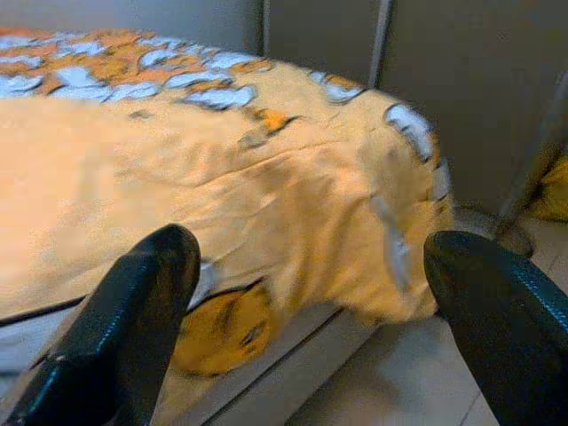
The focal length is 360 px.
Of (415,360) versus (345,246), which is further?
(415,360)

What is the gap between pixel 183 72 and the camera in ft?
2.340

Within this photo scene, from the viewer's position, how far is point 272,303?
1.354 feet

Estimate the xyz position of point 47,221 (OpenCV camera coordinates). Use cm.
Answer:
(-20.3, 1.0, 30.8)

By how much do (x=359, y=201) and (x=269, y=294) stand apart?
148 mm

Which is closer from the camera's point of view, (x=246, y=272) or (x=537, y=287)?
(x=537, y=287)

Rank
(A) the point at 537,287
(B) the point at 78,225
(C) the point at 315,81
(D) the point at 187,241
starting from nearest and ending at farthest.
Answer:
(A) the point at 537,287, (D) the point at 187,241, (B) the point at 78,225, (C) the point at 315,81

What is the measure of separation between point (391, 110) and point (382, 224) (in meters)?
0.256

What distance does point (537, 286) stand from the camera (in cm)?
6.7

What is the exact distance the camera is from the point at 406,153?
1.846 ft

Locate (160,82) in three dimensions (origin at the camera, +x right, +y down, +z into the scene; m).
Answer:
(-0.221, -0.229, 0.646)

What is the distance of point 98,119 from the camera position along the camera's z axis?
0.390 metres

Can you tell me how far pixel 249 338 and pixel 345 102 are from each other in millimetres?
393

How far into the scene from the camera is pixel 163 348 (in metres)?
0.078

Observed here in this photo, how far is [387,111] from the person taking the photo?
1.918 feet

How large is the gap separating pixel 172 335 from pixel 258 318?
0.333 metres

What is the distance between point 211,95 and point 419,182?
1.215ft

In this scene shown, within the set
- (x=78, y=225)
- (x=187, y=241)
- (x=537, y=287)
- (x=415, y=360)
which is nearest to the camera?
(x=537, y=287)

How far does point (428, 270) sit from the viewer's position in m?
0.105

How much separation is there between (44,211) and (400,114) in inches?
20.41

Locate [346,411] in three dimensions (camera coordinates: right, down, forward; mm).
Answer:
(138, 436, 769)

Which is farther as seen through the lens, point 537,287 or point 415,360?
point 415,360

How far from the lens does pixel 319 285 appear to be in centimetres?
45.2
